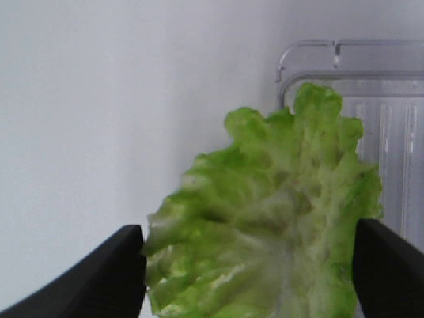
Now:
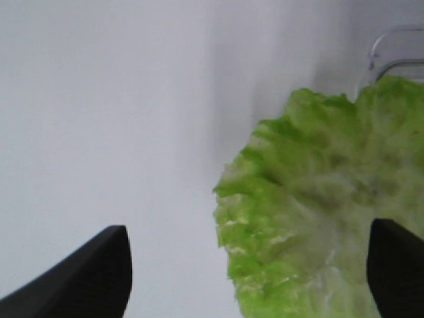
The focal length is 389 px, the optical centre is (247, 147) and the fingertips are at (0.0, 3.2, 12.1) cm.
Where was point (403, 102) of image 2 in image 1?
[313, 107]
